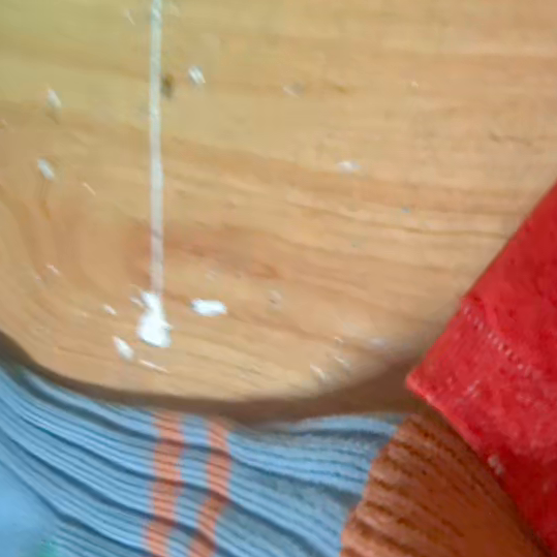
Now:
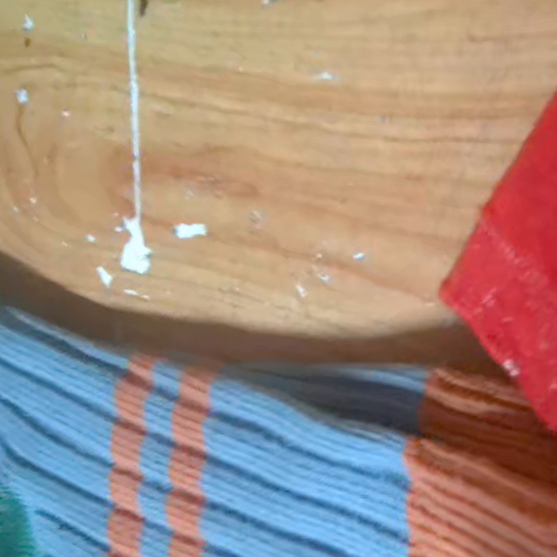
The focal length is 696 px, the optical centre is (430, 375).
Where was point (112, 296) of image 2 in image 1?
[129, 366]
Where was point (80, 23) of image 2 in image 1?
[104, 101]
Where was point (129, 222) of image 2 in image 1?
[148, 296]
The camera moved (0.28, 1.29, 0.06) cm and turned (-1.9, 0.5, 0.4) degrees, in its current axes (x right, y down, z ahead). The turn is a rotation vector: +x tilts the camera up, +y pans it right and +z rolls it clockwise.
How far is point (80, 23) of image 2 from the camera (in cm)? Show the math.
Same point in image 1: (104, 101)
Lens distortion: small, but non-square pixels can throw off triangulation
Estimated depth ≈ 18.7 cm
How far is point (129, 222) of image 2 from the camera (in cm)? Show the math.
Same point in image 1: (148, 296)
Lens distortion: small, but non-square pixels can throw off triangulation
Estimated depth ≈ 18.8 cm
